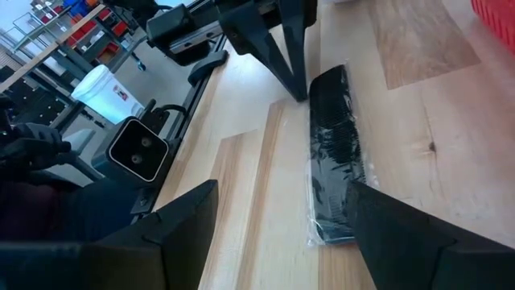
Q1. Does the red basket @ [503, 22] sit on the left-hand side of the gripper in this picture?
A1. no

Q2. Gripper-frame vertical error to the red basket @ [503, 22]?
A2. 6.7 cm up

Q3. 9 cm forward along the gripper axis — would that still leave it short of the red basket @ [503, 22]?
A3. no

